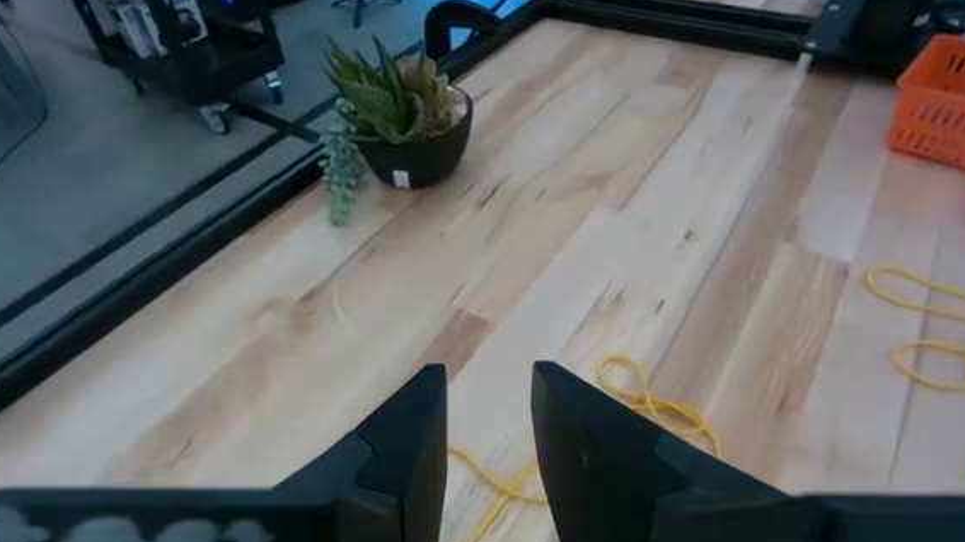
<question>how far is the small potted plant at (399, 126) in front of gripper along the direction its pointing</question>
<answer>33.7 centimetres</answer>
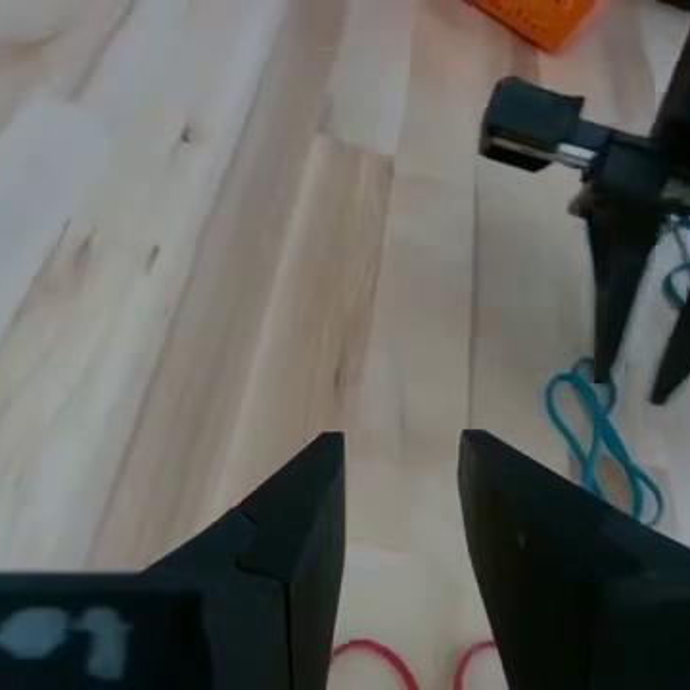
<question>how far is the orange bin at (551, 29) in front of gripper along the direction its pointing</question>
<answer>36.2 centimetres</answer>
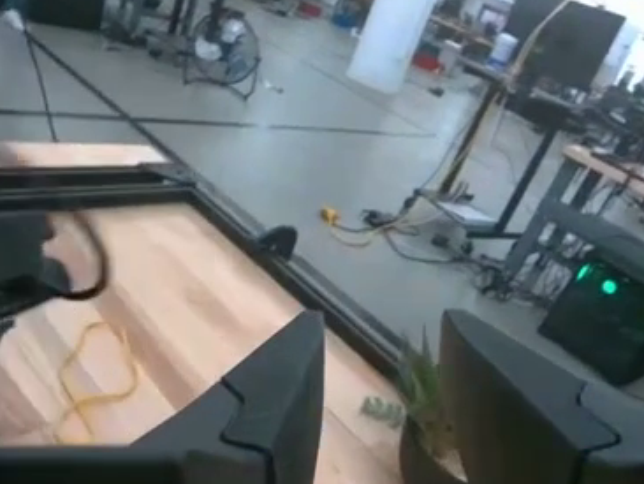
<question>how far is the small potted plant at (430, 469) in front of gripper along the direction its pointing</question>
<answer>26.2 centimetres</answer>
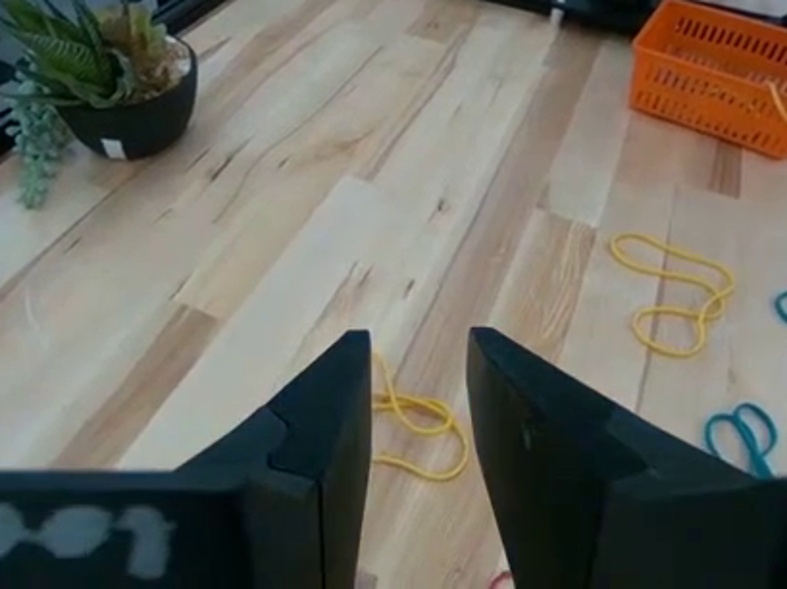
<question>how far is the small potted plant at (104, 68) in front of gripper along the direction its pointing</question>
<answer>30.1 centimetres</answer>
